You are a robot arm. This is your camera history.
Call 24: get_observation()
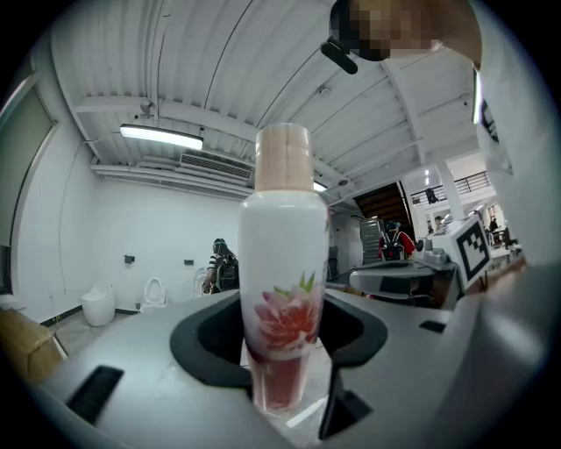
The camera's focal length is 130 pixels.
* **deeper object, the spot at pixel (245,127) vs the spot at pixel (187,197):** The spot at pixel (187,197)
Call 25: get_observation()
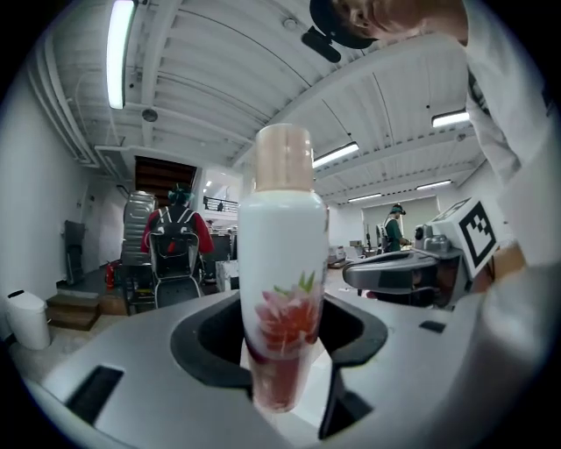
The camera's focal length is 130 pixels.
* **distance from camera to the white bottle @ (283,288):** 0.2 feet
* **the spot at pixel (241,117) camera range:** 5.4 feet
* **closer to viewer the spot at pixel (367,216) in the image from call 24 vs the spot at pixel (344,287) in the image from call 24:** The spot at pixel (344,287) in the image from call 24
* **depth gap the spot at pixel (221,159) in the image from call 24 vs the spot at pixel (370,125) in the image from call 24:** 2.5 feet
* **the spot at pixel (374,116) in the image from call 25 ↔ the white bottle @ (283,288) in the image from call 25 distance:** 9.0 feet
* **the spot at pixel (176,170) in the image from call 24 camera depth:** 6.4 feet
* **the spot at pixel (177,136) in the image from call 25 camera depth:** 5.7 feet
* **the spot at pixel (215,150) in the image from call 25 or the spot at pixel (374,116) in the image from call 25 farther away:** The spot at pixel (215,150) in the image from call 25
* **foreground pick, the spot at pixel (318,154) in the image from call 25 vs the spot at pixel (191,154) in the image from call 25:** The spot at pixel (191,154) in the image from call 25
